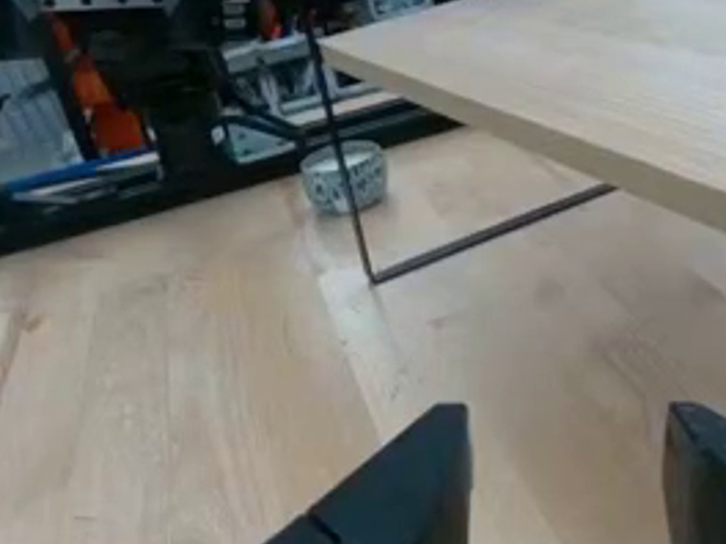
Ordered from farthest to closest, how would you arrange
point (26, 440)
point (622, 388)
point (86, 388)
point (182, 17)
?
point (182, 17), point (86, 388), point (26, 440), point (622, 388)

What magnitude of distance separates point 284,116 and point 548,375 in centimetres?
49.4

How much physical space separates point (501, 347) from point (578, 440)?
0.292 ft

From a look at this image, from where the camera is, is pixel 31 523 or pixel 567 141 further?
pixel 31 523

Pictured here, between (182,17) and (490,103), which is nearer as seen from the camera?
(490,103)

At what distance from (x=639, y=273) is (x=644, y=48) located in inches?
6.81

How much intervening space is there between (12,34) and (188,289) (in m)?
0.183

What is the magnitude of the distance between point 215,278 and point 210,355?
10.9 cm

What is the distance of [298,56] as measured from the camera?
7.859 ft

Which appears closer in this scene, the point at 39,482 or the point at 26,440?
the point at 39,482

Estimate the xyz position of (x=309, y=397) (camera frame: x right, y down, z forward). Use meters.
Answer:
(-0.025, 0.062, 0.445)

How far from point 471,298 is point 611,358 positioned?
4.27 inches

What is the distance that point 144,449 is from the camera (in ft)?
1.450

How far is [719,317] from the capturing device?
0.417 meters

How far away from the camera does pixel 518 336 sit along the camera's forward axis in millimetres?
445

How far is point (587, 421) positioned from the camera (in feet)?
1.220

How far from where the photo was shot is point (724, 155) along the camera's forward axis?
223mm

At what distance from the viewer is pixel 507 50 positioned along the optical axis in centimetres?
37.1

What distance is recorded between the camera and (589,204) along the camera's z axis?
1.871ft

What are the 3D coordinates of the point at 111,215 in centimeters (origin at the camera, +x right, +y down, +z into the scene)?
(-20.2, -4.6, 75.6)

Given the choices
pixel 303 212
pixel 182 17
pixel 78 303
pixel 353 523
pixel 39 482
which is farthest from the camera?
pixel 303 212

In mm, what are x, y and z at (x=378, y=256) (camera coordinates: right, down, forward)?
(11, -9, 576)

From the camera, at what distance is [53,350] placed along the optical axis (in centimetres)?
56.7
